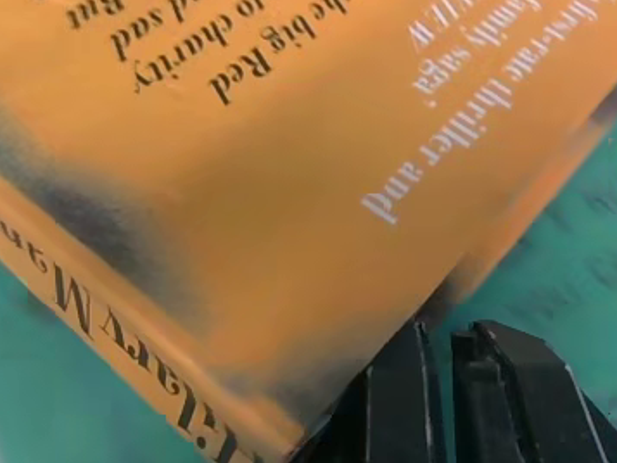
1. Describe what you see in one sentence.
An orange book with black and white printed text lies at an angle on a green surface, with black gripper fingers at the bottom edge of the view.
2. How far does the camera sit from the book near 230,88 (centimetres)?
9.6 centimetres
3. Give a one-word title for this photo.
Book
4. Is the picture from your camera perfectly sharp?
No, it looks somewhat soft and blurry.
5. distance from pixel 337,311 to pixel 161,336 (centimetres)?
2.0 centimetres
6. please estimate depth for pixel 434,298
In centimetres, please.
9.5 centimetres
